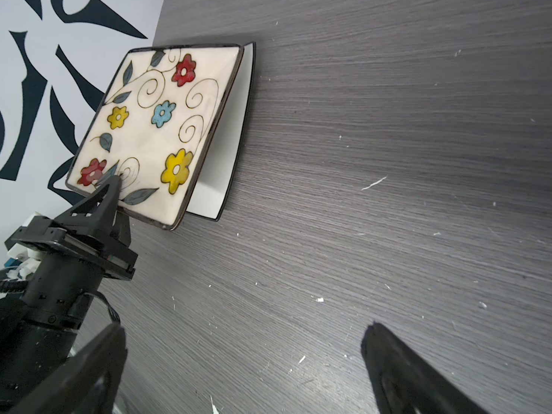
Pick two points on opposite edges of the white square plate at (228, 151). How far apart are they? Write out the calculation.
Actual span: about 17.4 cm
Opposite edges: (202, 216), (251, 78)
Apparent span = sqrt((251 - 202)^2 + (216 - 78)^2) = 146 px
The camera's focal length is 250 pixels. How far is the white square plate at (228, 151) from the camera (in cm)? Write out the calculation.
Depth = focal length * actual span / apparent span = 250 * 17.4 / 146 = 29.8 cm
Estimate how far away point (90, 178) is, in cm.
33.1
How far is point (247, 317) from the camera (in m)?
0.285
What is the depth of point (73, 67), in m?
0.442
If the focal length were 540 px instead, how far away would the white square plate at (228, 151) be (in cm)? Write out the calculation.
Depth = focal length * actual span / apparent span = 540 * 17.4 / 146 = 64.4 cm
